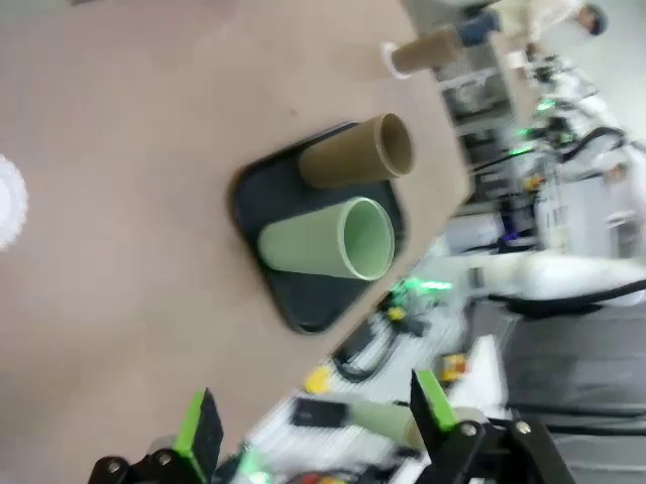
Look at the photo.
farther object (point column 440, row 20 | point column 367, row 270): Point column 440, row 20
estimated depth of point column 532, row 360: 277.6 cm
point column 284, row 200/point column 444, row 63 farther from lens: Point column 444, row 63
